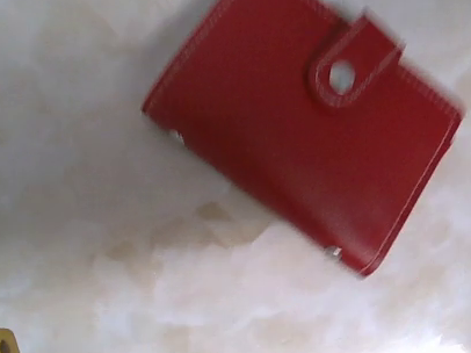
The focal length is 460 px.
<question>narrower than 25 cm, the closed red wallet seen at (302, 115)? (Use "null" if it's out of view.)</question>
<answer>yep</answer>
